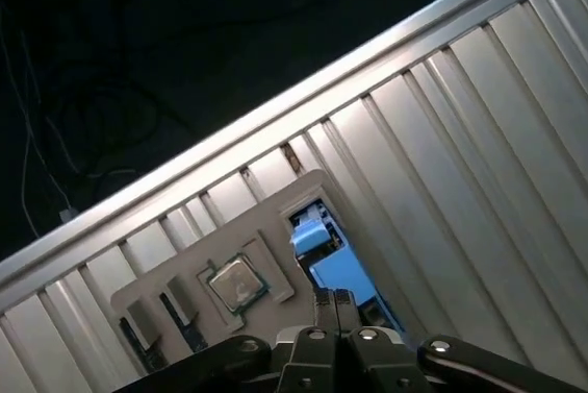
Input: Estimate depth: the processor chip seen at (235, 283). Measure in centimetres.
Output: 32.2
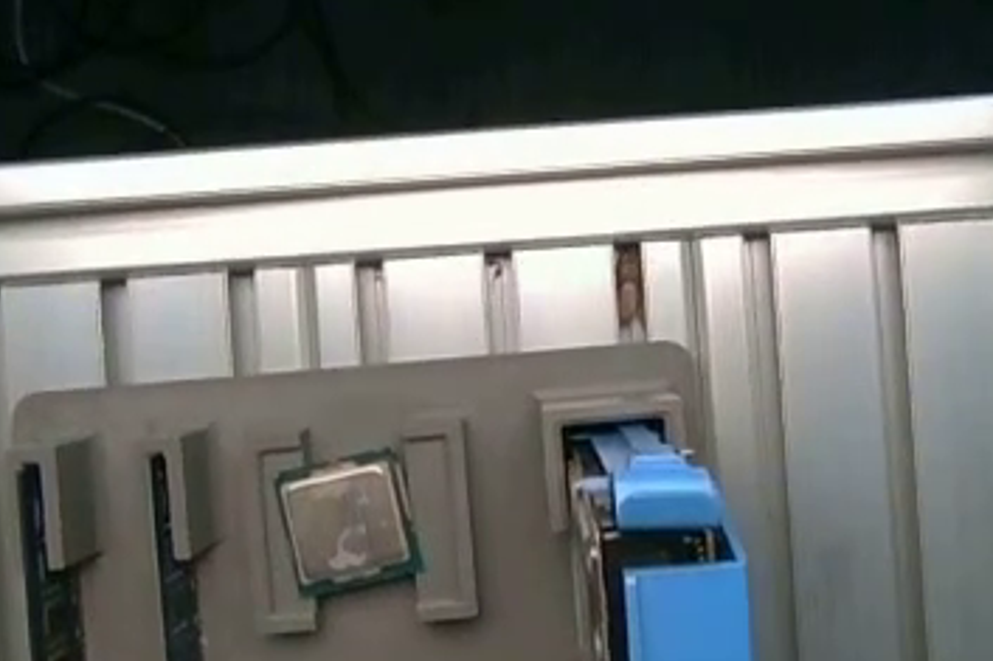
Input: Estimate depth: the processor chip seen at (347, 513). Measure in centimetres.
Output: 32.1
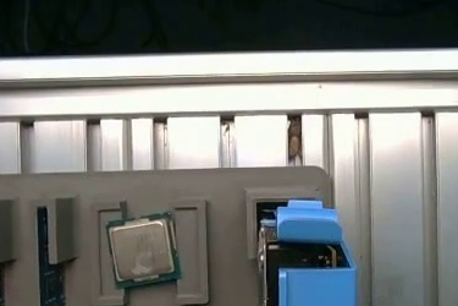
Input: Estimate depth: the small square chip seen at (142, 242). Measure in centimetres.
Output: 26.5
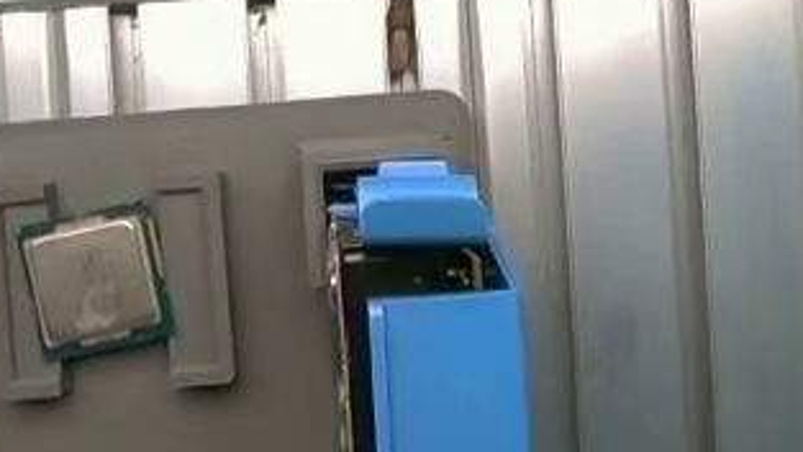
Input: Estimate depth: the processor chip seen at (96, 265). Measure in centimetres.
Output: 27.2
